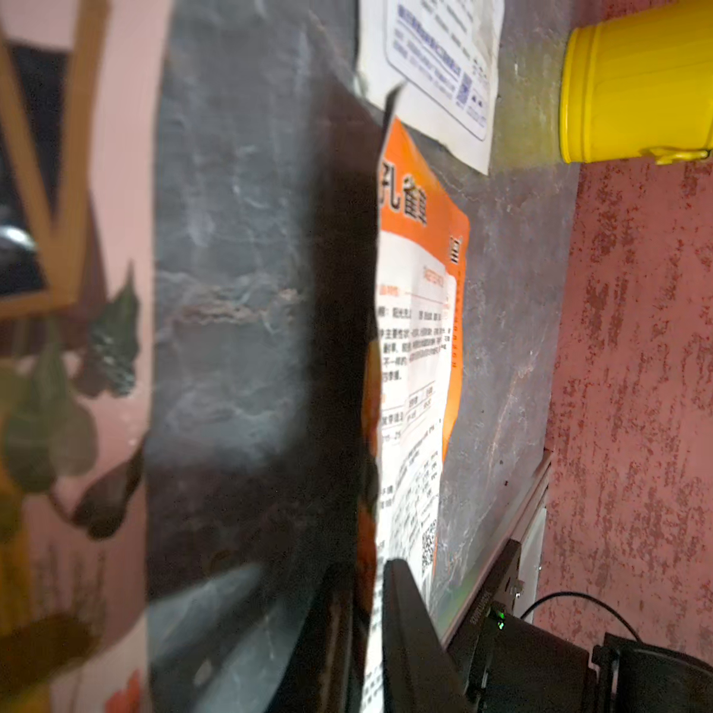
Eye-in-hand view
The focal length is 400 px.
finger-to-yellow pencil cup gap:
13.6 inches.
